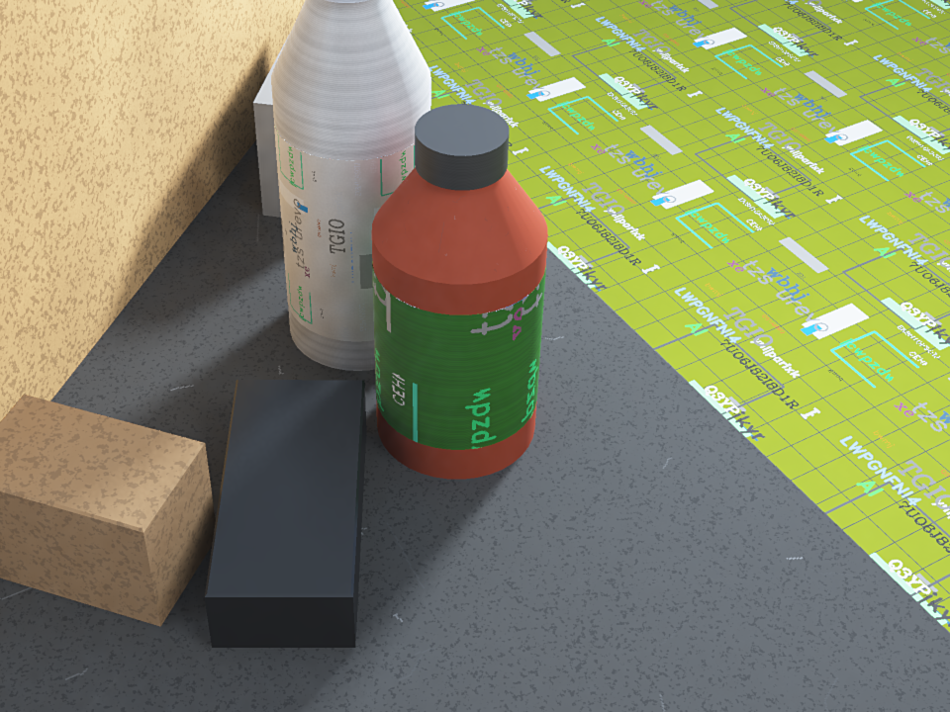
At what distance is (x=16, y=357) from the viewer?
1.765 feet

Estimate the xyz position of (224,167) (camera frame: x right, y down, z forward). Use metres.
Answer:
(-0.112, -0.084, 0.676)

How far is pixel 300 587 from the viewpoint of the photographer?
1.543 feet

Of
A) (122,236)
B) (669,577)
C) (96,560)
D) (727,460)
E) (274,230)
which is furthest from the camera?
(274,230)

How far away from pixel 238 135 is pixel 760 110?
1349mm

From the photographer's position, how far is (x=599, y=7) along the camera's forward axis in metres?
2.122

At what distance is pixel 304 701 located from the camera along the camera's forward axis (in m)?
0.470

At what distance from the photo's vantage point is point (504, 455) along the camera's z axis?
543mm

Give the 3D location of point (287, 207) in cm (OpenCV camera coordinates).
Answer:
(-6.8, -5.4, 55.0)

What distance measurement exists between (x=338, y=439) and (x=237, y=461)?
3.5cm

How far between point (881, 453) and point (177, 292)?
1.001 metres

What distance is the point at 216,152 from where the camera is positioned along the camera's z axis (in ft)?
2.179

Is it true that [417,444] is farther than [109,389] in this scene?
No

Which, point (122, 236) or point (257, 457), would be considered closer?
point (257, 457)

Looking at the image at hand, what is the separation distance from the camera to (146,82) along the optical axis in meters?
0.587

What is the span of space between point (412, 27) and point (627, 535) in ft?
5.353

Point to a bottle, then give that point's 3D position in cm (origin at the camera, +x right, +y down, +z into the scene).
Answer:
[458,302], at (-0.5, -1.7, 48.9)

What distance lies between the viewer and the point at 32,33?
1.644 ft
